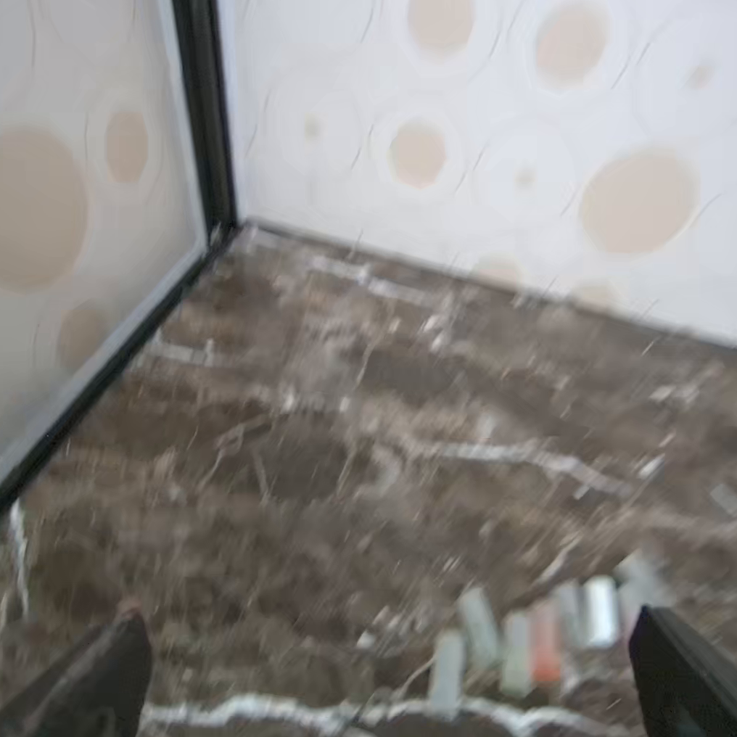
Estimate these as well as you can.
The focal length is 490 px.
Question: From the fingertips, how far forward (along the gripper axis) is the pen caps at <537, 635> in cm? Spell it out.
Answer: Twelve centimetres.

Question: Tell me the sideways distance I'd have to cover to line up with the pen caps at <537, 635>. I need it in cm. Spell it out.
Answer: Right eight centimetres.

